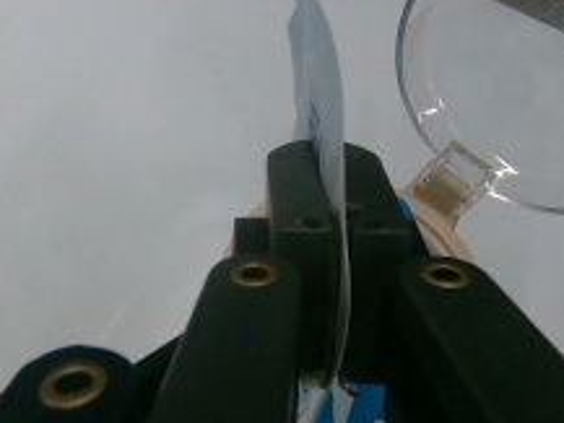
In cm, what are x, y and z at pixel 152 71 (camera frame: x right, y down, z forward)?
(-6.7, -7.2, 28.9)

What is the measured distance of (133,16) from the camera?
303 millimetres

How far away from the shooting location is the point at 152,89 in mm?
285

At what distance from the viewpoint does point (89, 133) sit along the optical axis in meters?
0.266

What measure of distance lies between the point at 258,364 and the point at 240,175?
0.214 metres

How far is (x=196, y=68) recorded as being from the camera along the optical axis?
0.296m

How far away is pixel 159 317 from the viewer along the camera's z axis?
23.5 cm

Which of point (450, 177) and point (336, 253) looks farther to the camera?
point (450, 177)

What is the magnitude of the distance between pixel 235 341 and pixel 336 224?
0.033 m

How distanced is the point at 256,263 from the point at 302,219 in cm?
1.4

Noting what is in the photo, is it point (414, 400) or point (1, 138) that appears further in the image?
point (1, 138)

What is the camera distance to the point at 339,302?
0.299 ft

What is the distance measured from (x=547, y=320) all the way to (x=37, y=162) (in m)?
0.251

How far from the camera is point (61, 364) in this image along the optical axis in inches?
2.52

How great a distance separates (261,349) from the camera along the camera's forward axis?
0.064 m

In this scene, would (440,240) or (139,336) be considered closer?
(440,240)

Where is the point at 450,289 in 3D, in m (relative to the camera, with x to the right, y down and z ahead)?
(0.022, 0.010, 0.075)
